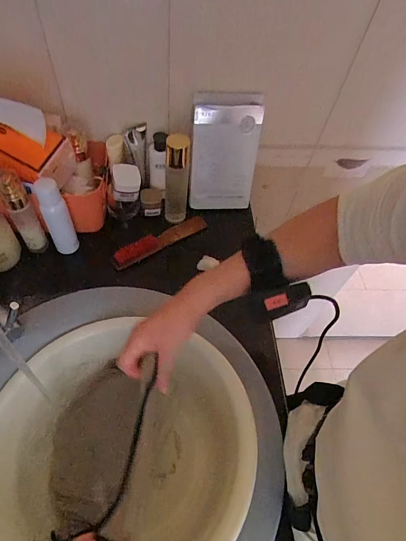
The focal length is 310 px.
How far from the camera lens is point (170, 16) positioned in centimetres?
44.8

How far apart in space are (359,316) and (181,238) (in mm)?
896

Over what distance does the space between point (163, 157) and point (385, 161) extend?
1.556ft

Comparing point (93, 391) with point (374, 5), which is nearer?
point (93, 391)

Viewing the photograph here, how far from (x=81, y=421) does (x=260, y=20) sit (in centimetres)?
59.2

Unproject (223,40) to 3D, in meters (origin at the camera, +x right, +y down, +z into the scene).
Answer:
(0.022, -0.285, 0.457)

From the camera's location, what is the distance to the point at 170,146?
0.564 metres

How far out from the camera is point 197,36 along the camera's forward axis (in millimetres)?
452

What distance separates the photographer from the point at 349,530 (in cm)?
23.4

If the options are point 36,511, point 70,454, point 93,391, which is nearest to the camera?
point 36,511

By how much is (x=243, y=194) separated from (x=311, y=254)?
0.349 meters

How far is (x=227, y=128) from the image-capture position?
2.089 feet

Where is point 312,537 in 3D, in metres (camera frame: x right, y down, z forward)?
(0.120, 0.294, 0.312)

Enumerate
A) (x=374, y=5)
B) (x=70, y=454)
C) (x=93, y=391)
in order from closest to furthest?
(x=70, y=454) < (x=93, y=391) < (x=374, y=5)

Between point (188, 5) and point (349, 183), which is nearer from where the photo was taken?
point (188, 5)

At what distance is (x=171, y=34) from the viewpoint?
48.6 cm

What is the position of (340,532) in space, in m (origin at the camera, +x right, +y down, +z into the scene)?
(0.116, 0.222, 0.243)

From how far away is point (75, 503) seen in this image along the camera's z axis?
0.391m

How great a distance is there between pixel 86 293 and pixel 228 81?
42.2 centimetres

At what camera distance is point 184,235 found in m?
0.647

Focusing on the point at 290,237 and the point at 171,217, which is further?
the point at 171,217

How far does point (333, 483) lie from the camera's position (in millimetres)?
272

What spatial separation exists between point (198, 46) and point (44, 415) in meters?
0.578
